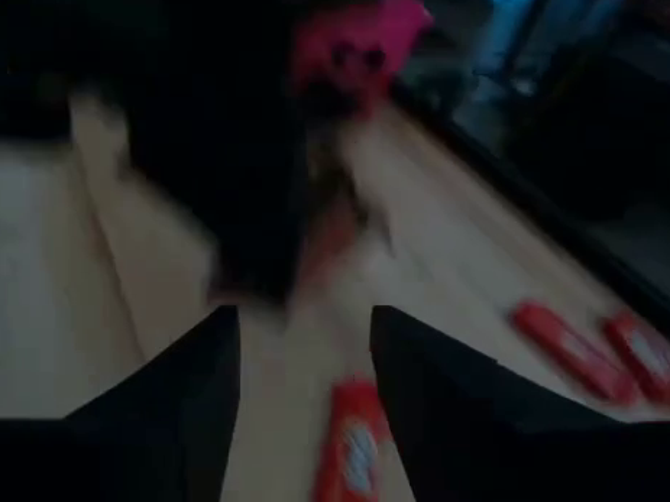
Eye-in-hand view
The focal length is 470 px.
### What would it take, sideways and vertically, for the arm to point at the red candy bar wrapper seen at (x=607, y=381), in centimeters?
21.7 cm right, then 14.0 cm down

### Forward distance along the gripper's axis, fingertips to the red candy bar wrapper seen at (x=607, y=381), in centimeters?
16.5 cm

